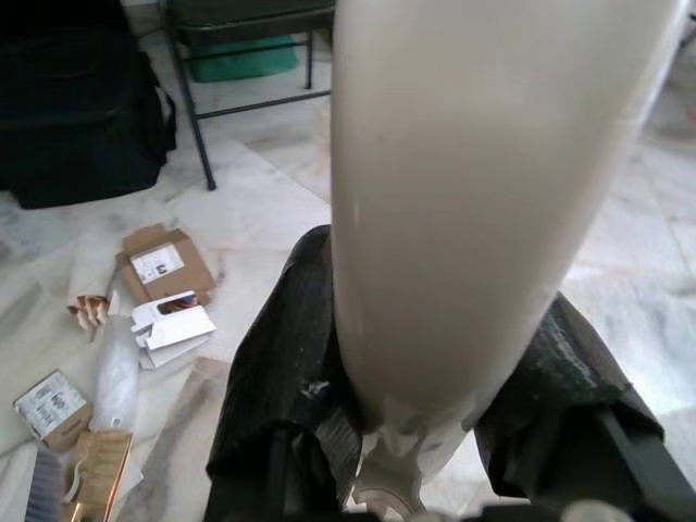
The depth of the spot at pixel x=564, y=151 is 5.5 centimeters.
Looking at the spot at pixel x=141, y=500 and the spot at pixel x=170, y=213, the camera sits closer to the spot at pixel x=141, y=500.
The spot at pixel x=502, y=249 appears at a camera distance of 6.2 centimeters.
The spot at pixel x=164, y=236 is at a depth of 103.7 centimeters.
